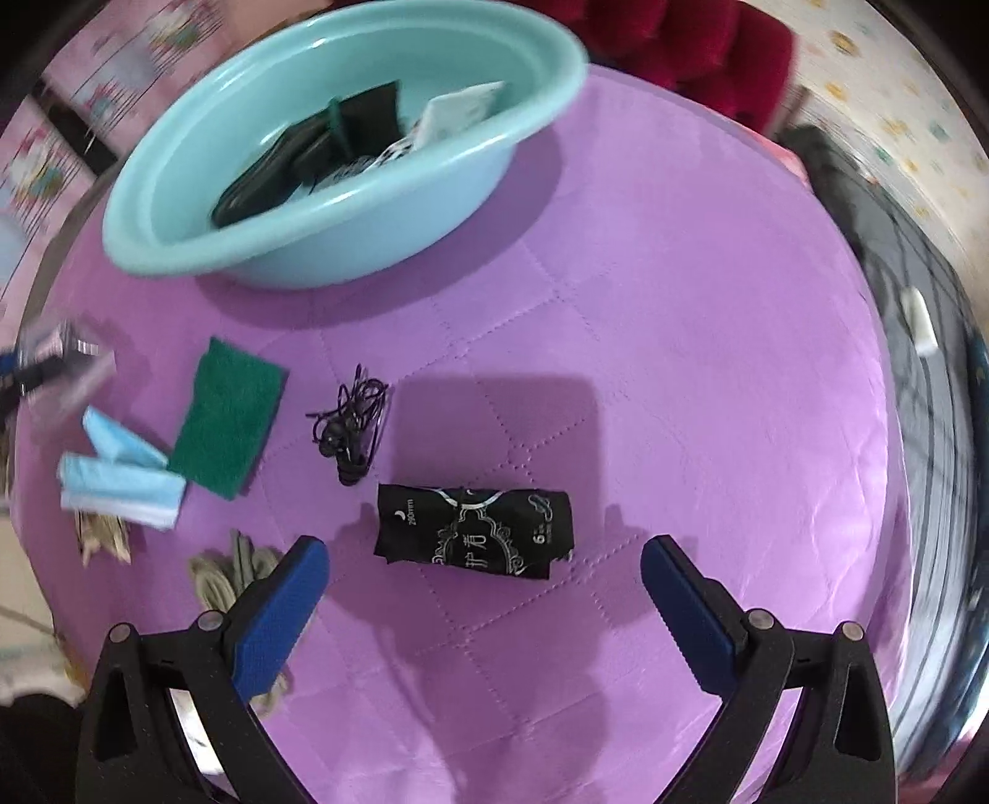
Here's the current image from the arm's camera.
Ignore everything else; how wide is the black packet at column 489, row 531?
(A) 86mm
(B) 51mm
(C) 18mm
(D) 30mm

D

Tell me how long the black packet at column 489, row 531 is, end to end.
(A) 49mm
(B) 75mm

B

